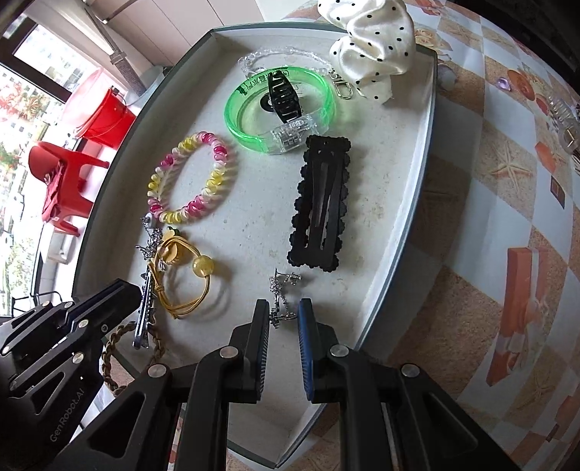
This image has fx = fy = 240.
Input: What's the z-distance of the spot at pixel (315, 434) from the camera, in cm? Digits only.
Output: 11.2
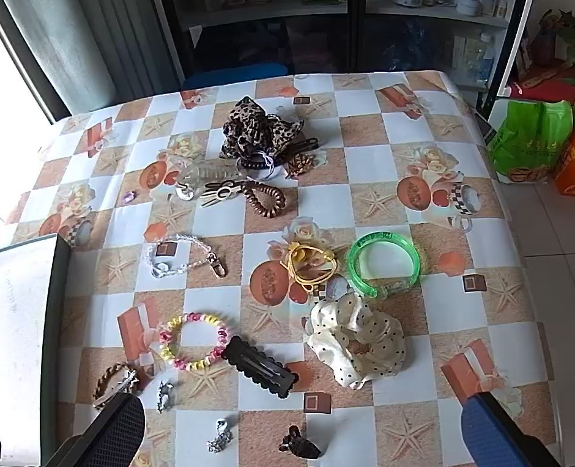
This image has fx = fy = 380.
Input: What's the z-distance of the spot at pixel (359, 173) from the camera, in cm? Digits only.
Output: 47.2
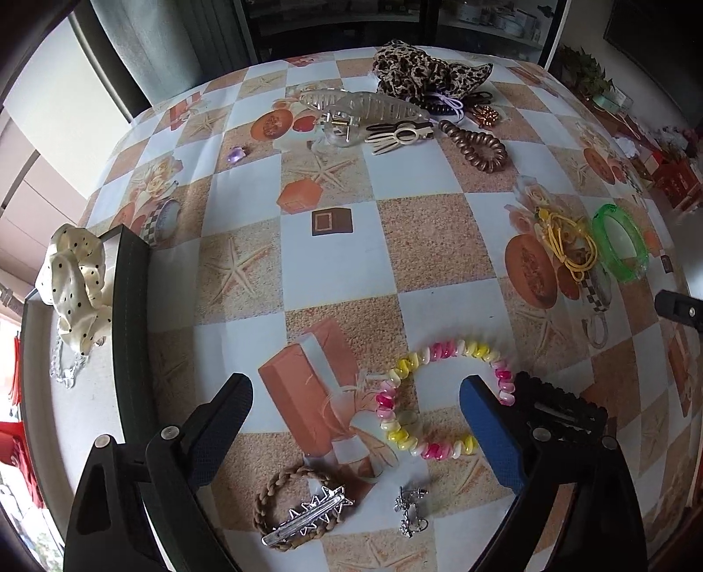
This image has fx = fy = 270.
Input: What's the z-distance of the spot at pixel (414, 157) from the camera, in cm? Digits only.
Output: 18.3
